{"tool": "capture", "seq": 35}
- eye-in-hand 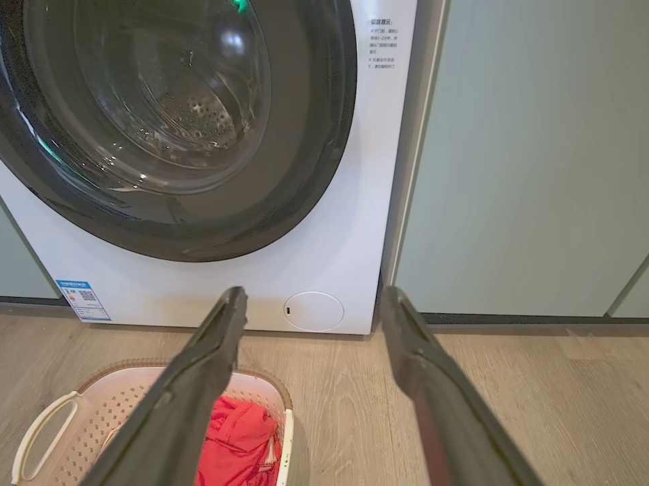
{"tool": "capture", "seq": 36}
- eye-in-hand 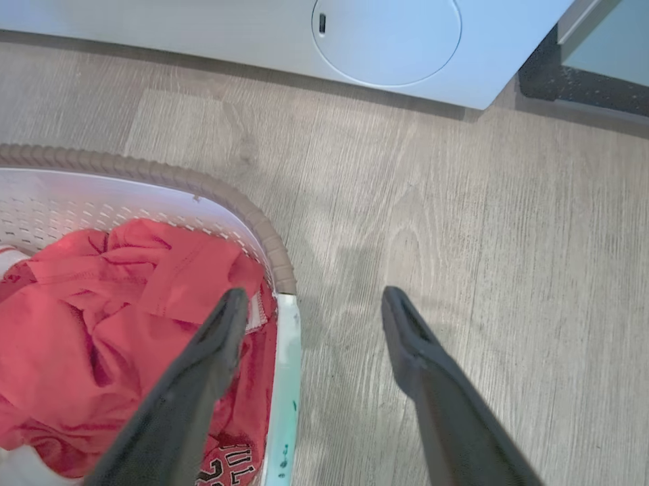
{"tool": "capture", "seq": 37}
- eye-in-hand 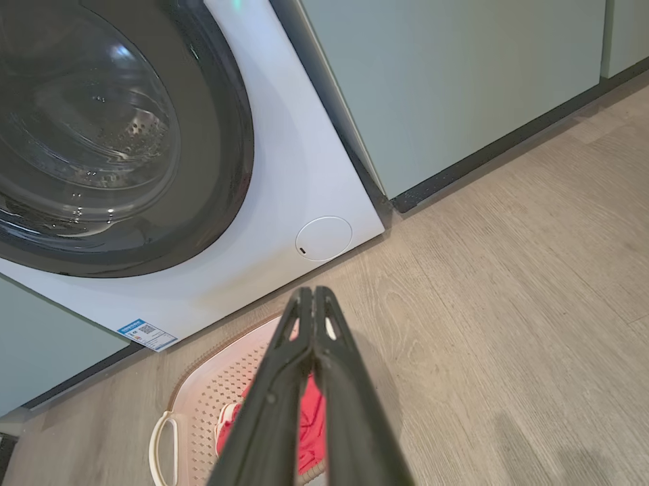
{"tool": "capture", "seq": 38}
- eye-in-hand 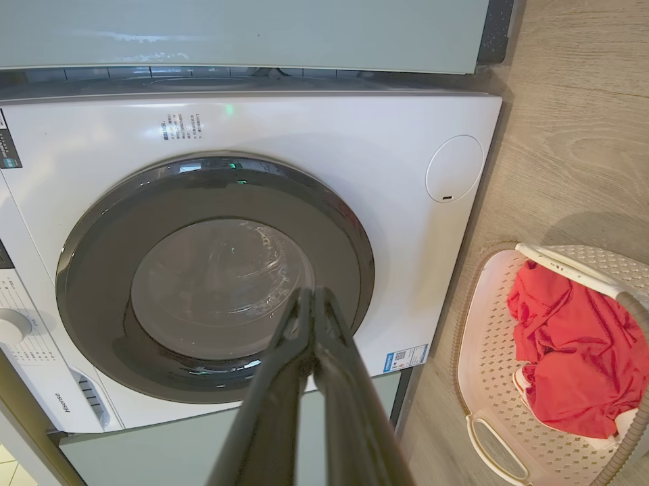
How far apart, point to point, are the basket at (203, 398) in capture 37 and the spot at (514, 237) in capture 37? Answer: 58.6 centimetres.
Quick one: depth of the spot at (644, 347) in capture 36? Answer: 31.5 centimetres.
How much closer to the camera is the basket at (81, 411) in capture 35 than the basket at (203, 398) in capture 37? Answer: 12.0 centimetres.
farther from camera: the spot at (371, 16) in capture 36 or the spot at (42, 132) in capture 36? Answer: The spot at (42, 132) in capture 36.
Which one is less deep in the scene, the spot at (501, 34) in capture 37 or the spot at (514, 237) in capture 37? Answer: The spot at (501, 34) in capture 37.
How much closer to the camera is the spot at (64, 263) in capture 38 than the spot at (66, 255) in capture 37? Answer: 10.2 centimetres.
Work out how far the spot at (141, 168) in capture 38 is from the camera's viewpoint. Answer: 41.5 centimetres.
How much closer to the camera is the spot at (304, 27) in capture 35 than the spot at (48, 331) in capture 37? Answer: 33.7 centimetres.
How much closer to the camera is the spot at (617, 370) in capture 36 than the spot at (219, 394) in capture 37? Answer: 24.5 centimetres.
